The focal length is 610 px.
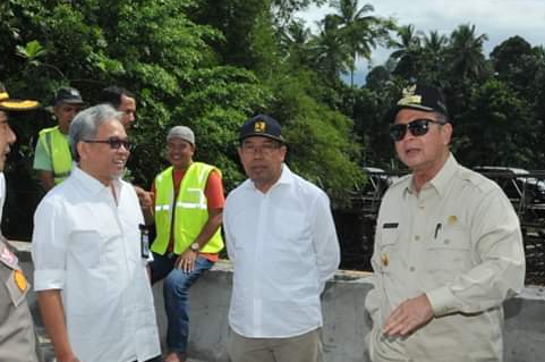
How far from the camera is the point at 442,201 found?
8.11 feet

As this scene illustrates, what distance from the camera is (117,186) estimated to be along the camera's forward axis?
2981mm

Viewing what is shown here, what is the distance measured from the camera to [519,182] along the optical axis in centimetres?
3041

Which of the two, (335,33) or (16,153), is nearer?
(16,153)

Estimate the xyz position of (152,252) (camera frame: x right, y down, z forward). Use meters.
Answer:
(-0.89, 0.53, 4.52)

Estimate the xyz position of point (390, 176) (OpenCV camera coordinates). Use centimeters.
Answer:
(622, -23, 3229)

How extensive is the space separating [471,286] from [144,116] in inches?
467

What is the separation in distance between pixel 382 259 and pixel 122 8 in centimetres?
1131

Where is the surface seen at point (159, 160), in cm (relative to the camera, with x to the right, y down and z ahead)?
(-255, -45, 1380)

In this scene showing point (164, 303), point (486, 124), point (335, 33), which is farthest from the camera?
point (486, 124)

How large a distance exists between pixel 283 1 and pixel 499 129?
62.3 ft

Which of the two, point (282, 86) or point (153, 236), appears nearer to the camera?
point (153, 236)

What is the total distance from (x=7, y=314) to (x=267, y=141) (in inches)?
69.2

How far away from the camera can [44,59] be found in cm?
1219

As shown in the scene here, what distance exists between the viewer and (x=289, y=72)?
23.2 meters

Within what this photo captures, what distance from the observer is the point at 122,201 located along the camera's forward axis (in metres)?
2.95

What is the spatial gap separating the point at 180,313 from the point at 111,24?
9.91m

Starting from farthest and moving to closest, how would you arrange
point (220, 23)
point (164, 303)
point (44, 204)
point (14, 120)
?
point (220, 23)
point (14, 120)
point (164, 303)
point (44, 204)

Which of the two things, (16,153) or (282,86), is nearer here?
(16,153)

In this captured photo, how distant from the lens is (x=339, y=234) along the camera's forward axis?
3277 cm

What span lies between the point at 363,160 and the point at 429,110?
42.3 meters

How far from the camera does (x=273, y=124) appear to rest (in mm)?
3301

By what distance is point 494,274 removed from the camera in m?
2.22
